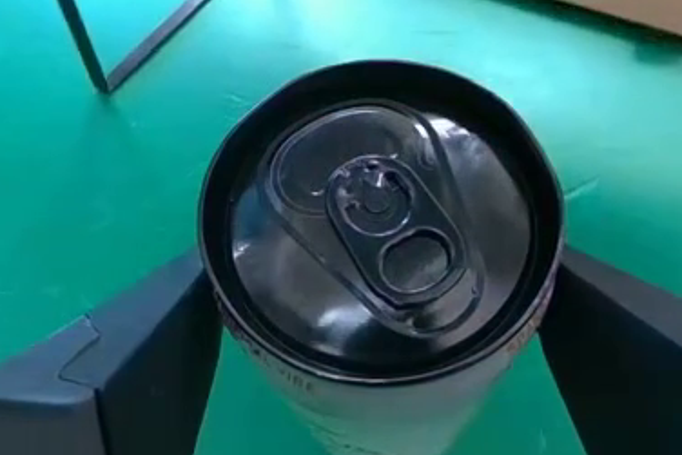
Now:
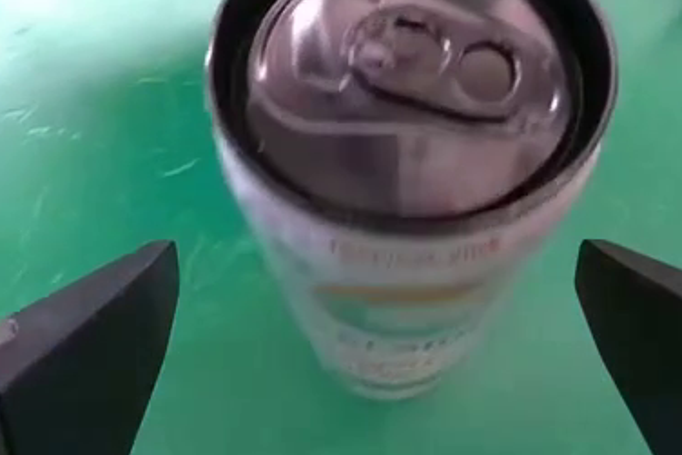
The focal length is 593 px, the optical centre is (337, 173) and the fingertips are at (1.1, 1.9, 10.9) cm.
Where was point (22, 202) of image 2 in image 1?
[190, 159]
